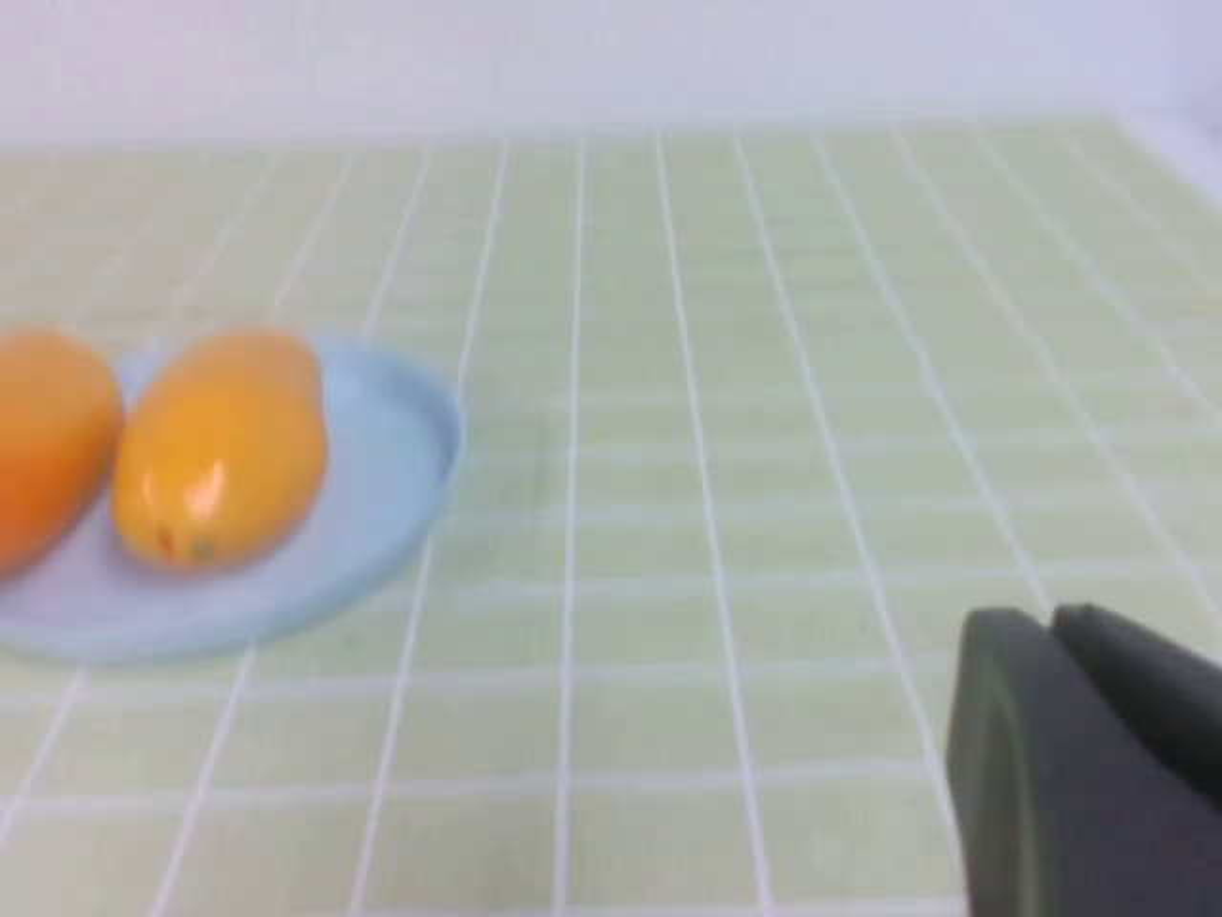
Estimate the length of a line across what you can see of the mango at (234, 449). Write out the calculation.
Real size ≈ 7.0 cm
Edges: (119, 449), (327, 449)
Size in pixels = 327 - 119 = 208 px
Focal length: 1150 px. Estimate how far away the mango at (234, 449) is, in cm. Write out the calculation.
Depth = focal length × real size / size in pixels = 1150 × 7.0 / 208 = 38.7 cm
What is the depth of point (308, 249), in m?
0.663
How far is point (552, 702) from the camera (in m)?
0.351
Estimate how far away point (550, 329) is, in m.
0.564
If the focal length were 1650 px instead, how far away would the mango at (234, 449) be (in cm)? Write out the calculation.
Depth = focal length × real size / size in pixels = 1650 × 7.0 / 208 = 55.5 cm
